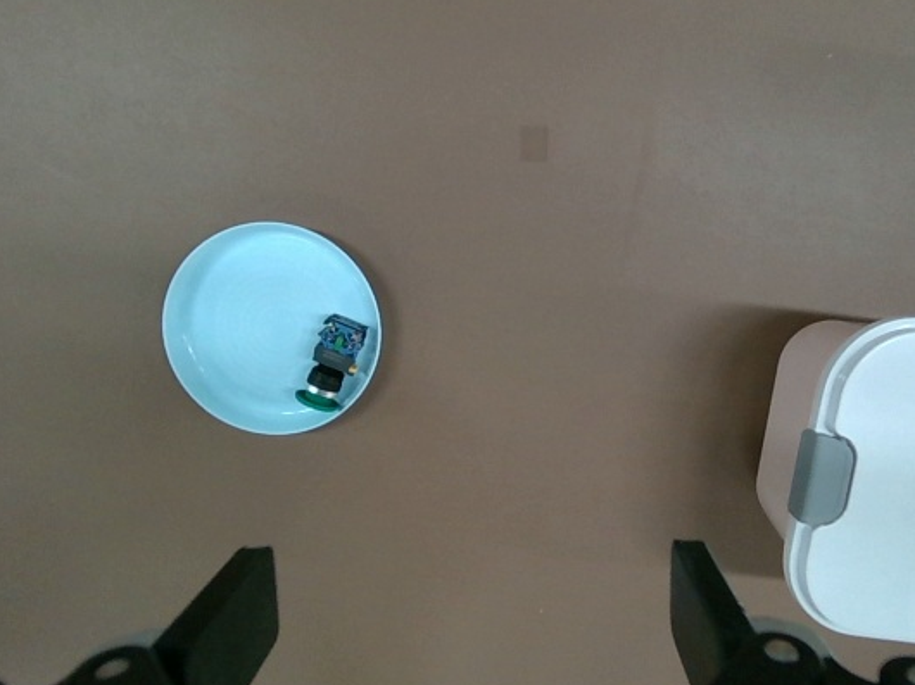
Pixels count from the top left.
Any idea how wide the light blue plate near (x=251, y=295) is?

Best guess: 184 mm.

